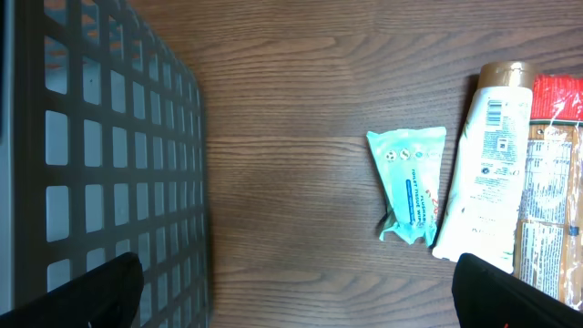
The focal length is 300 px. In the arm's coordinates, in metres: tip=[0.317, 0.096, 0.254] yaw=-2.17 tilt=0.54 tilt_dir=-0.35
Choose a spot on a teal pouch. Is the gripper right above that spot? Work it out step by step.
Teal pouch: pixel (407, 149)
Where the gripper would land: (324, 206)
Gap right in the picture ≈ 0.091 m
Gap up in the picture ≈ 0.065 m
Picture right, in the arm's axes = (cos(yaw), sin(yaw)) = (cos(-2.17), sin(-2.17)) = (-0.564, -0.826)
Picture up, in the arm's axes = (-sin(yaw), cos(yaw)) = (0.826, -0.564)
Move = gap right × picture right + gap up × picture up = 0.091 × (-0.564, -0.826) + 0.065 × (0.826, -0.564) = (0.002, -0.112) m
Target = tip + move = (0.317, 0.096) + (0.002, -0.112) = (0.319, -0.016) m
Length of the move = √(0.002² + (-0.112)²) = 0.112 m
Lined up (within 0.02 m)? 0.112 ≥ 0.02, so no
